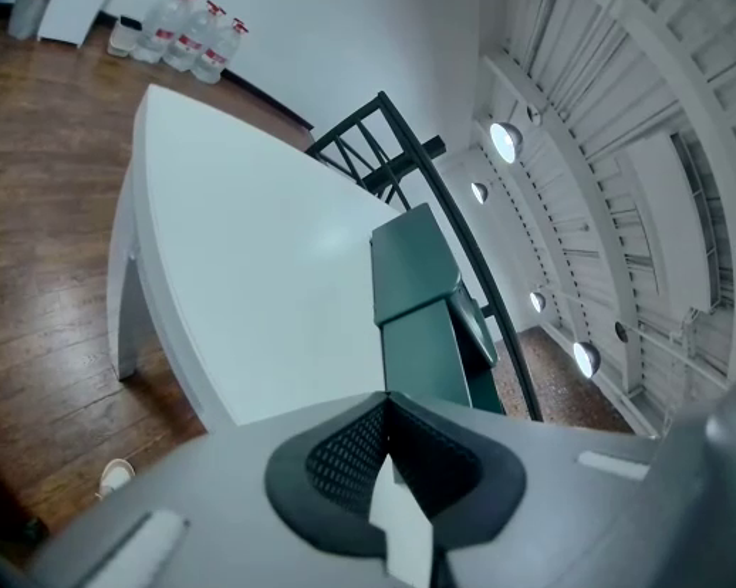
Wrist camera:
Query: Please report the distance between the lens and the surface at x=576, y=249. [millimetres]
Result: 2338 millimetres
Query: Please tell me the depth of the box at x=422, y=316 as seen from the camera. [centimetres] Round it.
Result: 16 centimetres
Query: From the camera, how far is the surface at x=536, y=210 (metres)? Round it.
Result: 2.76 metres
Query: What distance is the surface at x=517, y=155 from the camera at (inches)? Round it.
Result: 66 inches
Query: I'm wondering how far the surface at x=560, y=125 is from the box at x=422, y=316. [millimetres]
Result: 2810 millimetres
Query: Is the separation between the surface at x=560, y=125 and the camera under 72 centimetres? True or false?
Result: False
